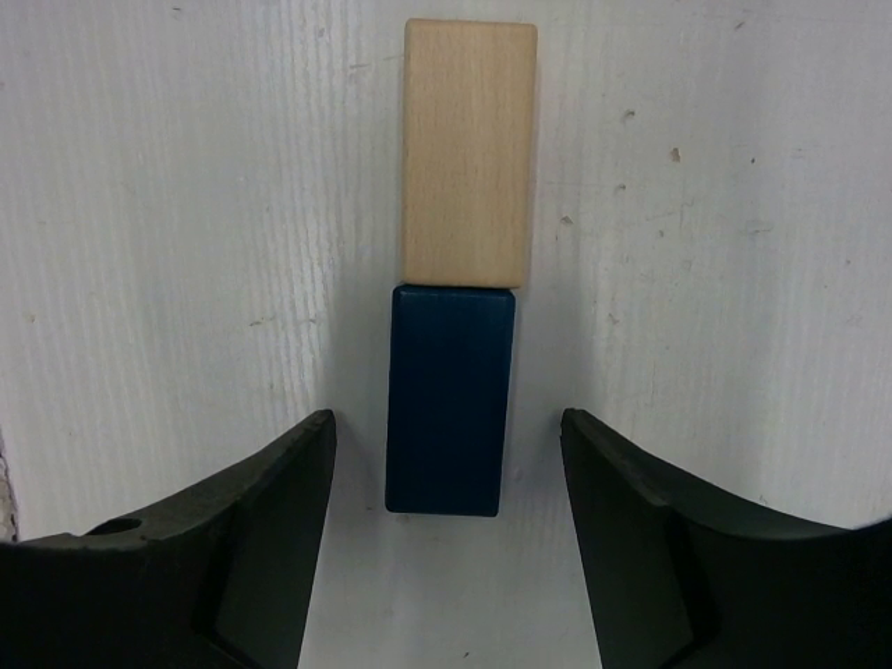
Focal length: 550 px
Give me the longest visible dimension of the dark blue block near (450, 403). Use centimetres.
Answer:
About 5.8cm.
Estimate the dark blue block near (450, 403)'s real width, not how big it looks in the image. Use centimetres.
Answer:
Something like 2.9cm.
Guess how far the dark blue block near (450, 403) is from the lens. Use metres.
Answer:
Looks like 0.137m.
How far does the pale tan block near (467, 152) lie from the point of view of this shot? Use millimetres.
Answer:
Approximately 127mm.
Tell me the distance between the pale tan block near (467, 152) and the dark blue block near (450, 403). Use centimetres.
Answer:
Close to 6.0cm.
